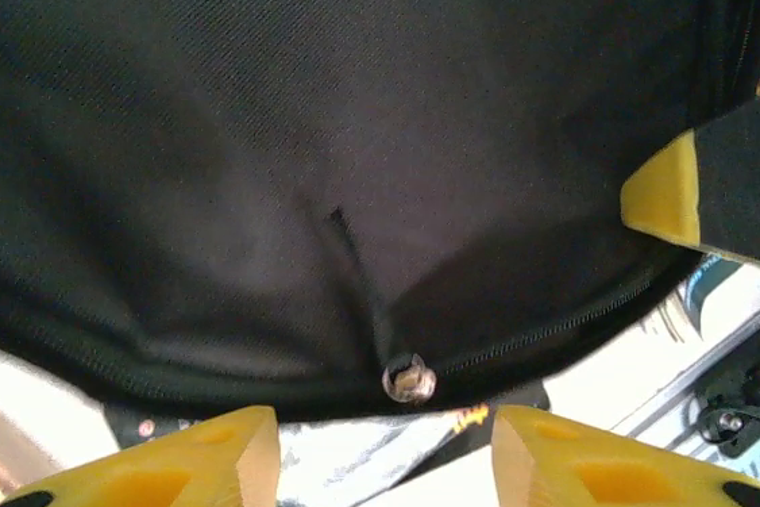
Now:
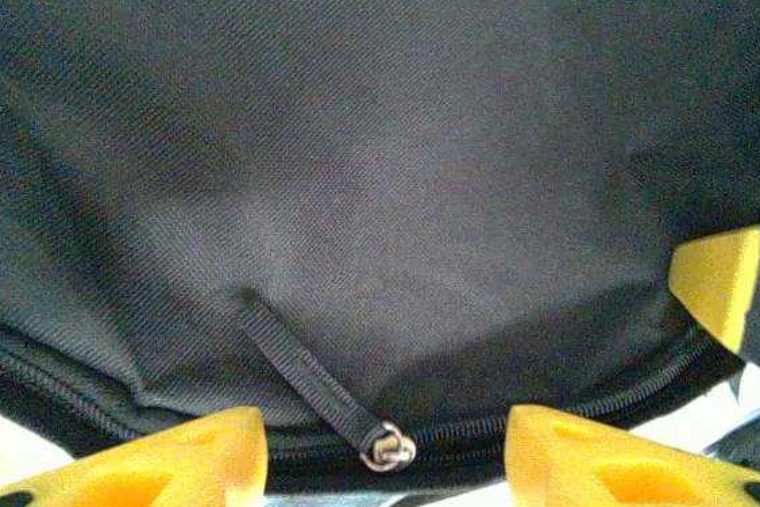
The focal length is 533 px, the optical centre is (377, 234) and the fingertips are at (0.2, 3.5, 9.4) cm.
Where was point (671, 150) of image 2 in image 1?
[598, 108]
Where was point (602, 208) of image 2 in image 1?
[548, 163]
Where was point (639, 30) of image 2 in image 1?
[554, 11]
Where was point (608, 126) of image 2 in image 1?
[539, 91]
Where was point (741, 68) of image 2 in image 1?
[645, 35]
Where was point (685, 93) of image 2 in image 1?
[601, 61]
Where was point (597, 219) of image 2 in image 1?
[544, 171]
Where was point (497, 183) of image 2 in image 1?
[451, 146]
